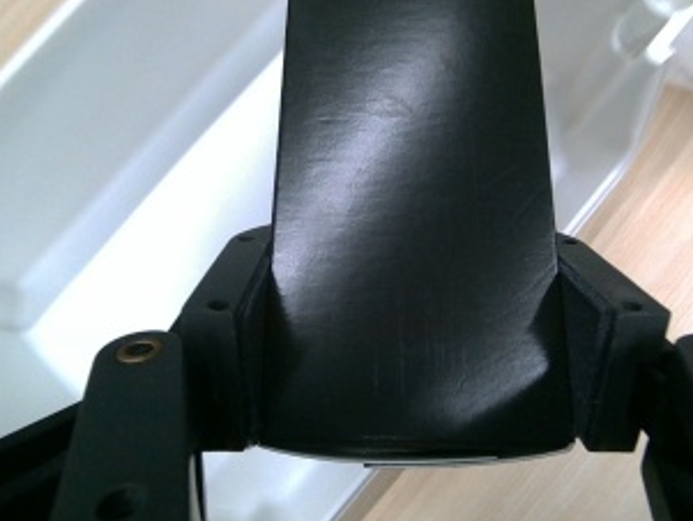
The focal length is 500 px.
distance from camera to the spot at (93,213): 27.2 cm.
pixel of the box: (410,220)
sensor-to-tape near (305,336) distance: No tape in this image.
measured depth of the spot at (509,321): 9.0 cm.
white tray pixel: (28,220)
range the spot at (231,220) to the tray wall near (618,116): 19.8 cm.
